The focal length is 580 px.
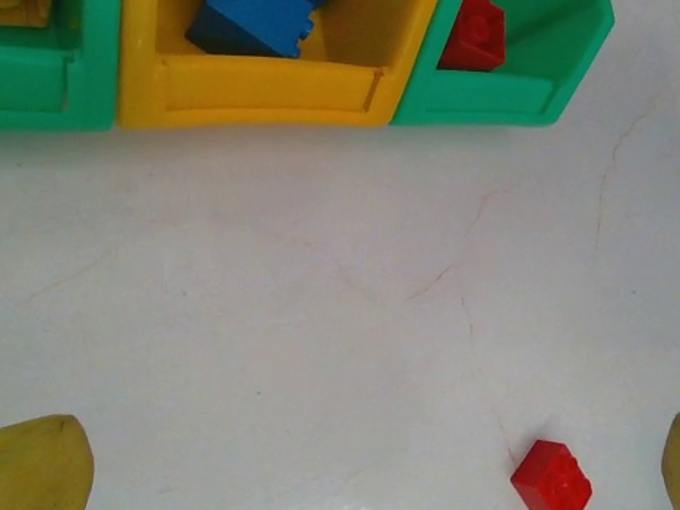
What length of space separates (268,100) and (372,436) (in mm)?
160

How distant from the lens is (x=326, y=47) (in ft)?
0.93

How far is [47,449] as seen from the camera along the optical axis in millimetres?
87

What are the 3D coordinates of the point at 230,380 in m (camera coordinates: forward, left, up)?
(0.244, 0.045, -0.052)

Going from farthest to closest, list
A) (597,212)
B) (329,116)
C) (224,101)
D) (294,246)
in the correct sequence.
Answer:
(597,212) > (294,246) > (329,116) > (224,101)

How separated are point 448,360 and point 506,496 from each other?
0.08 meters

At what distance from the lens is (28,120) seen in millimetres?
188

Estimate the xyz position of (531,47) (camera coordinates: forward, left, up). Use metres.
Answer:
(0.322, -0.111, 0.120)

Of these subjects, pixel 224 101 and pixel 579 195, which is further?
pixel 579 195

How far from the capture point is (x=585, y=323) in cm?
36.3

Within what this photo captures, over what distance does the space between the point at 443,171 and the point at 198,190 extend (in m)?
0.14

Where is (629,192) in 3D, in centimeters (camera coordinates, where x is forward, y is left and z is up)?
(40.7, -21.1, 4.6)

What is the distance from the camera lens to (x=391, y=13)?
0.24 metres

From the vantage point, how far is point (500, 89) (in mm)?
288

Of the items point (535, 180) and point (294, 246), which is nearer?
point (294, 246)

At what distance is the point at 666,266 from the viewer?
16.46 inches

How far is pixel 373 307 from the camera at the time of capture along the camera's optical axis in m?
0.28

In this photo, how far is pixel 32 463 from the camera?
3.29 inches

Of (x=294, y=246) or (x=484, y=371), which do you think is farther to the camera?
(x=484, y=371)

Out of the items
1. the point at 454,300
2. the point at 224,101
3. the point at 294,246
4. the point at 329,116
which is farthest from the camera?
the point at 454,300

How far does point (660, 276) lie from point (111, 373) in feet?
1.23

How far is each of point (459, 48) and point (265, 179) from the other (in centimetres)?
11.4

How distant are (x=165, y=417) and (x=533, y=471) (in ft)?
0.65
